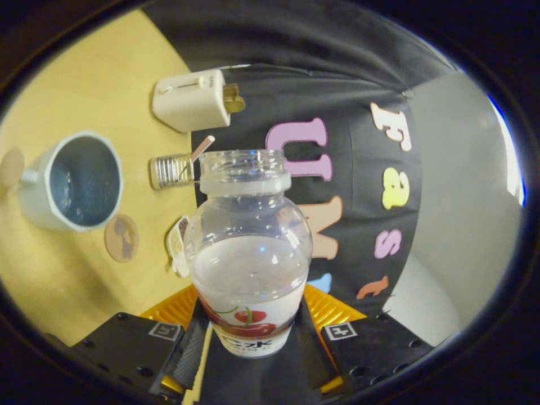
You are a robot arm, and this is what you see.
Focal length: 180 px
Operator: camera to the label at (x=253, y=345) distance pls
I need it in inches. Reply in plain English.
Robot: The camera sees the label at (x=253, y=345) at a depth of 3.6 inches.
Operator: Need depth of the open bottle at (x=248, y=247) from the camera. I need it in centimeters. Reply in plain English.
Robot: From the lens, the open bottle at (x=248, y=247) is about 7.8 centimeters away.
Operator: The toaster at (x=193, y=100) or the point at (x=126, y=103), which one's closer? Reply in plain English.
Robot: Of the toaster at (x=193, y=100) and the point at (x=126, y=103), the one nearer the lens is the point at (x=126, y=103).
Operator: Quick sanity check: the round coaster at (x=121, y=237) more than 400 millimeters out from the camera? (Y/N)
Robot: N
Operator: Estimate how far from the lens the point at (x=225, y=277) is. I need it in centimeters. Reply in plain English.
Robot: The estimated depth of the point at (x=225, y=277) from the camera is 7.6 centimeters.
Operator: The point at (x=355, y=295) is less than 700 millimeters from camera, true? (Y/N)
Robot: N
